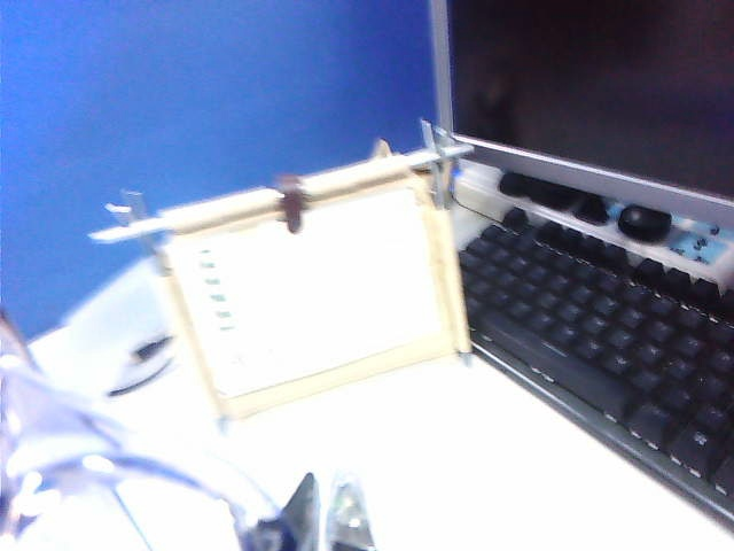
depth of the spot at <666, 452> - 11.4 inches
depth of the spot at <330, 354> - 14.7 inches
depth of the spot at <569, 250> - 16.4 inches
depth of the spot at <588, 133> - 11.9 inches
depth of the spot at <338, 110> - 23.0 inches
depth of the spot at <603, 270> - 15.4 inches
